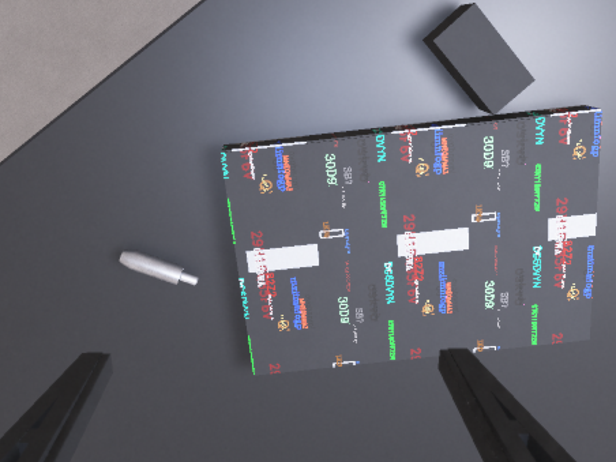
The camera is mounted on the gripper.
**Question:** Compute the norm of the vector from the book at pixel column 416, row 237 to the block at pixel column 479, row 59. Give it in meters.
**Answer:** About 0.105 m apart.

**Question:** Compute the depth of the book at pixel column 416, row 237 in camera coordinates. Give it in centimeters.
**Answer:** Its depth is about 31.8 cm.

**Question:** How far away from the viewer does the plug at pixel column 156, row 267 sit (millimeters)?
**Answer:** Approximately 325 mm.

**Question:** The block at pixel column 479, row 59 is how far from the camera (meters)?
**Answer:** Close to 0.280 m.

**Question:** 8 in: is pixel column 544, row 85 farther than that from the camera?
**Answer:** Yes.

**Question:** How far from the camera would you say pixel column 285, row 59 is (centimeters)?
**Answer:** Somewhere near 29.7 cm.

